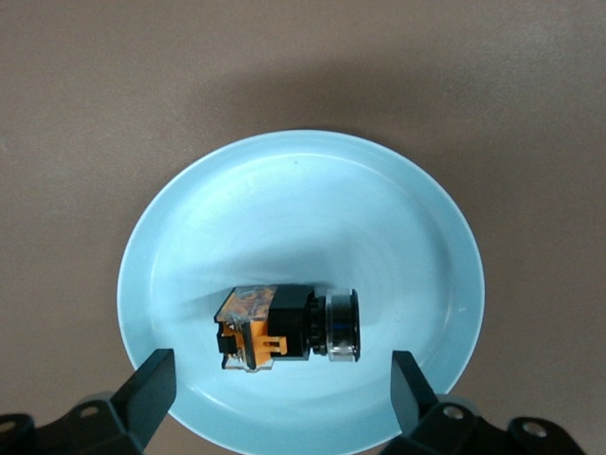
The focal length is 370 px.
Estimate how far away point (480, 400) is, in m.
0.229
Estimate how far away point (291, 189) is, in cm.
18.0
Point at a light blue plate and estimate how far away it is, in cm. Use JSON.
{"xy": [325, 209], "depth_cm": 18.5}
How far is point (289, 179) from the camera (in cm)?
17.8
